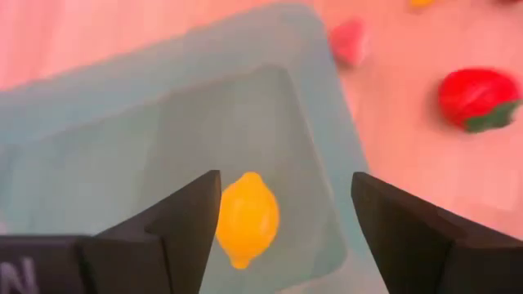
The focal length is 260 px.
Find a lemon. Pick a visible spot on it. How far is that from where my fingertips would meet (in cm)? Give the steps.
Where the fingertips would meet: pixel (286, 189), depth ≈ 10.9 cm
Lemon: pixel (248, 216), depth ≈ 15.6 cm
Ahead = object depth - fingertip depth = 15.6 - 10.9 = 4.7 cm
Right of the fingertips ≈ -1.8 cm
Down from the fingertips ≈ 2.4 cm
Distance = √(ahead² + right² + down²) = √(4.7² + (-1.8)² + 2.4²) = 5.6 cm
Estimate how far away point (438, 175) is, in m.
0.201
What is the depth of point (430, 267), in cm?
6.4
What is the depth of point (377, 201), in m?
0.086
